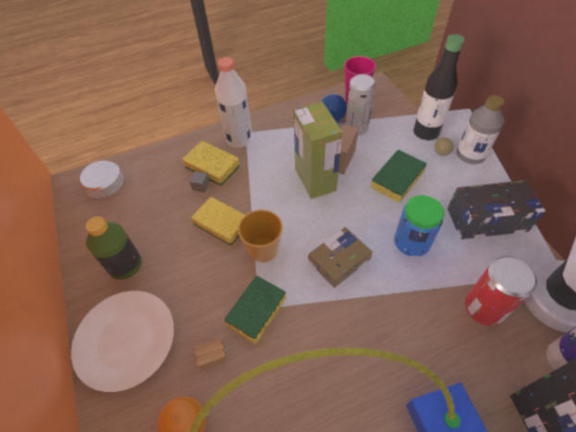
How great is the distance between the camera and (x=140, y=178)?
90.1 cm

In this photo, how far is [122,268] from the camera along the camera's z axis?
28.71 inches

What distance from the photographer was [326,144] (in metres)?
0.733

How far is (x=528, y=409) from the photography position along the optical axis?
0.585 meters

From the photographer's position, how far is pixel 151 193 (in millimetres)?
875

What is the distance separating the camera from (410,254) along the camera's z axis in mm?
752

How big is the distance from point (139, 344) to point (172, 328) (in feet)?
0.203

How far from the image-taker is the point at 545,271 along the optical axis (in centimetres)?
70.0

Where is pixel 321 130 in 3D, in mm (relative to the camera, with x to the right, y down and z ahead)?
(58, -151, 724)

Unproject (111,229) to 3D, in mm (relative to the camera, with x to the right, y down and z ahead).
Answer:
(-297, 22, 683)

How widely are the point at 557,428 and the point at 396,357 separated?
0.230m

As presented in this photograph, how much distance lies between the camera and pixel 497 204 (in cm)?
74.3

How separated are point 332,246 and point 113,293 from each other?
40.8 centimetres

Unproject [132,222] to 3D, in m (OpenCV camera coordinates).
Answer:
(-0.318, 0.014, 0.831)

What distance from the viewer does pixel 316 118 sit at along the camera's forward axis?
0.743 m
